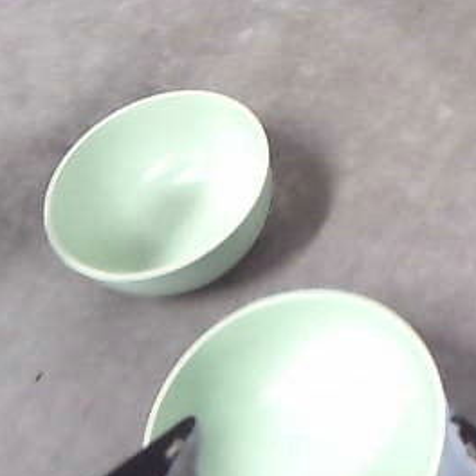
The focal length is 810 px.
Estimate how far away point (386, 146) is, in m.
0.509
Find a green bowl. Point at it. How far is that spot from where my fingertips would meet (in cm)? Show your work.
Where the fingertips would meet: pixel (323, 437), depth ≈ 13.4 cm
Green bowl: pixel (159, 193), depth ≈ 51.6 cm
Forward = object depth − fingertip depth = 51.6 − 13.4 = 38.2 cm
Right of the fingertips ≈ -10.5 cm
Down from the fingertips ≈ -8.1 cm
Distance = √(forward² + right² + down²) = √(38.2² + (-10.5)² + (-8.1)²) = 40.4 cm
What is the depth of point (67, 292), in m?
0.508
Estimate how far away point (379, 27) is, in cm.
56.8
